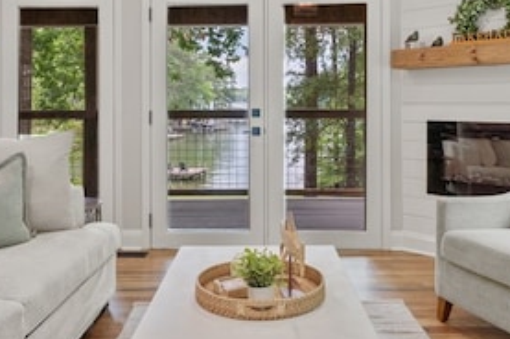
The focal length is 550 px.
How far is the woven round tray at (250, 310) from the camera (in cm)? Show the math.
Edge pixels: (194, 289), (325, 295)
True size ≈ 39.5 cm
Apparent size = √((325 − 194)² + (295 − 289)²) = 131 px
Depth = focal length × true size ÷ apparent size = 550 × 39.5 ÷ 131 = 165.8 cm
